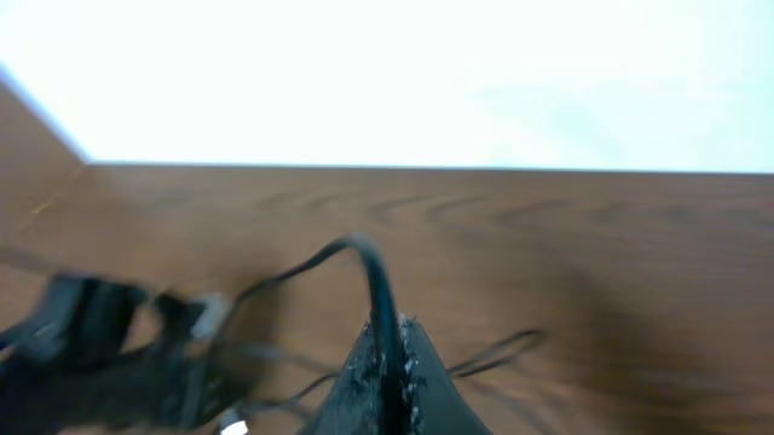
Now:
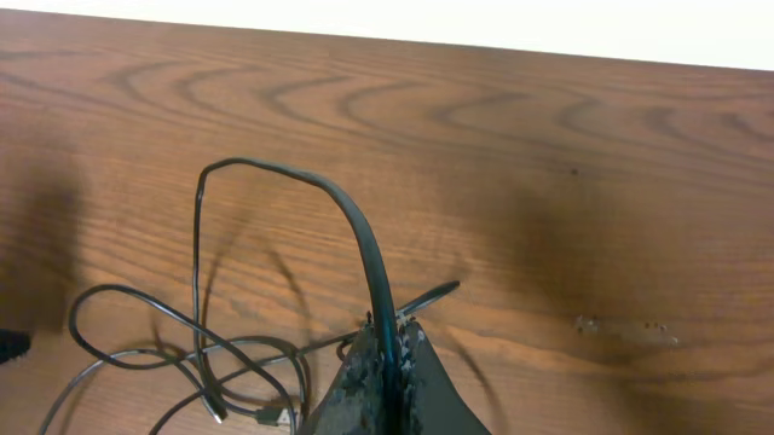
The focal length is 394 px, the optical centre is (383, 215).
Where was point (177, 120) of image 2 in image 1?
[308, 231]
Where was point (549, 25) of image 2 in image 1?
[579, 151]
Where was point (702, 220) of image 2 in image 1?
[732, 287]
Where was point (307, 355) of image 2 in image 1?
hidden
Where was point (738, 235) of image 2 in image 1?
[768, 298]
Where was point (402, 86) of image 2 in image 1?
[472, 199]
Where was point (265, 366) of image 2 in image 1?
hidden
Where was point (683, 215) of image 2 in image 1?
[715, 284]
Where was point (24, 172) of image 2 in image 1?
[204, 270]
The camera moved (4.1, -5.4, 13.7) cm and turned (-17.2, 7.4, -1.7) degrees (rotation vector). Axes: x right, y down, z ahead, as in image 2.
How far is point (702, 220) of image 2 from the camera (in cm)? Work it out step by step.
In image 1: (732, 287)
Lens distortion: small
Corrected for the turn = (732, 287) rotated by (17.2, -7.4, 1.7) degrees = (646, 175)
Parallax in x = 646 − 702 = -56 px
Pixels from centre = 646 − 383 = 263 px
Depth = (focal length × move right − pixels from centre × move ahead) ÷ parallax = (394 × 4.1 − 263 × 13.7) ÷ (-56) = (1615.4 − 3603.1) ÷ (-56) = -1987.7 ÷ (-56) = 35.5 cm
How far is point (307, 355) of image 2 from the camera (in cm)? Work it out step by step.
In image 1: hidden, so can't triangulate
Depth by eye ≈ 34.0 cm
